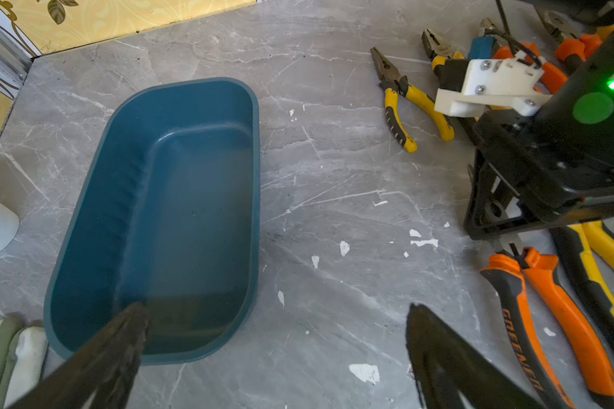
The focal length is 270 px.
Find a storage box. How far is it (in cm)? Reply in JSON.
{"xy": [157, 206], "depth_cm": 29.8}
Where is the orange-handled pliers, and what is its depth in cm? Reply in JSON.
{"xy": [564, 317], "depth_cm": 19.5}
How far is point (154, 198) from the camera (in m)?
0.30
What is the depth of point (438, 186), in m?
0.27
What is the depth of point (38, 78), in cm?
45.7
